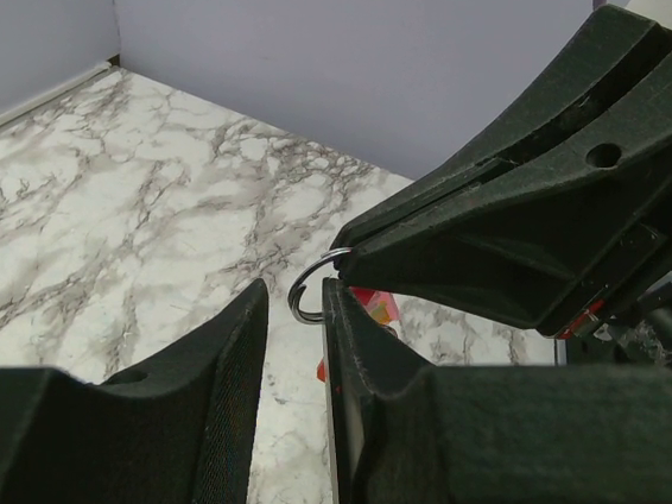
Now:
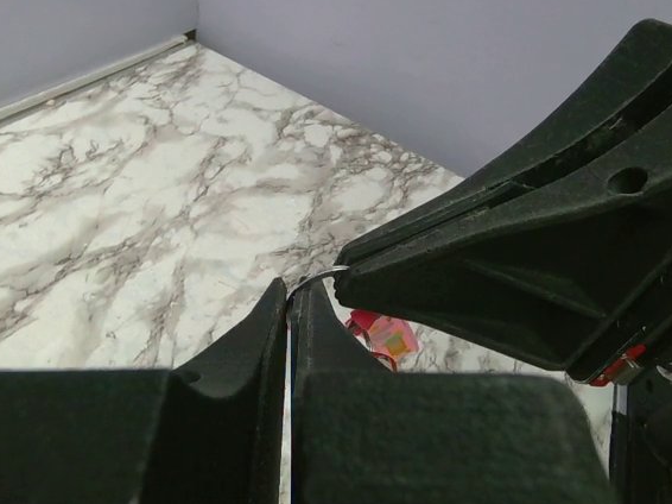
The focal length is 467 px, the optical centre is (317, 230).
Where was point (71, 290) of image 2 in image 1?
[17, 335]
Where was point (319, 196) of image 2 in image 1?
[262, 209]
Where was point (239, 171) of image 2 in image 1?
[179, 193]
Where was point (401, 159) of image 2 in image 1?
[338, 164]
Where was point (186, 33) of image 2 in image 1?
[110, 60]
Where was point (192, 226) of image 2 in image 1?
[138, 254]
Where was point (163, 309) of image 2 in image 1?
[116, 341]
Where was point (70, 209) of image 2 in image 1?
[6, 252]
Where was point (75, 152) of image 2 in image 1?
[5, 193]
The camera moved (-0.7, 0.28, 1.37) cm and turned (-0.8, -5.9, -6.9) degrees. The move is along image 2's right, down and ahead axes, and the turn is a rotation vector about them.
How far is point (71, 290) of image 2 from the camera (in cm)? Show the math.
Same point in image 1: (17, 335)
Lens distortion: small
Corrected for the turn = (17, 335) rotated by (0.8, 5.9, 6.9) degrees = (72, 291)
Shift in x = 72 − 71 = 1 px, too small to triangulate
Estimated depth ≈ 40.5 cm
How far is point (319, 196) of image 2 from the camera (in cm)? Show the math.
Same point in image 1: (262, 209)
Lens distortion: small
Corrected for the turn = (262, 209) rotated by (0.8, 5.9, 6.9) degrees = (313, 199)
Shift in x = 313 − 319 = -6 px, too small to triangulate
Estimated depth ≈ 56.3 cm
